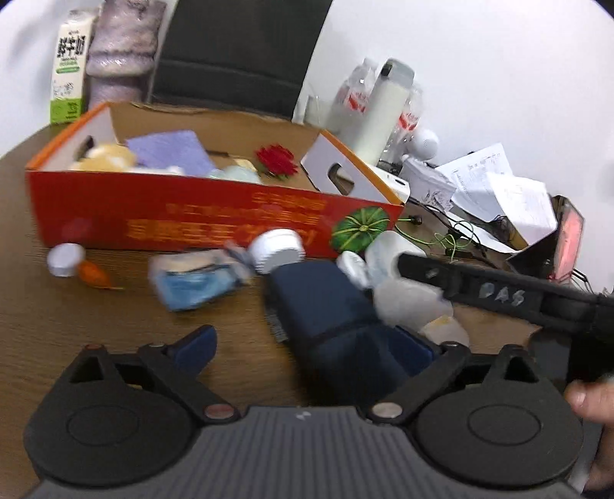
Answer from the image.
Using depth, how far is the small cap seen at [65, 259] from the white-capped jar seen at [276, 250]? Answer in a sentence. That's roughly 16.5 cm.
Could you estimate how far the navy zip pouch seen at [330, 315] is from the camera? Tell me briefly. Roughly 18.3 cm.
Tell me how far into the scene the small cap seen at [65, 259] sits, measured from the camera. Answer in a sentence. The camera is 15.6 cm from the small cap seen at [65, 259].
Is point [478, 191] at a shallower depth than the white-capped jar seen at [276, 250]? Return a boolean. false
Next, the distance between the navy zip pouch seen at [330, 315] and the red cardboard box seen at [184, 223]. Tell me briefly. About 12.3 cm.
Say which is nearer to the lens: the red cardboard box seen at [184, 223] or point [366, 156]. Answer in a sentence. The red cardboard box seen at [184, 223] is in front.
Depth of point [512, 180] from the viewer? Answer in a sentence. It's roughly 55.5 cm from the lens.
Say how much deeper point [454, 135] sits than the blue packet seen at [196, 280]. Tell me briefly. About 46.7 cm further away.
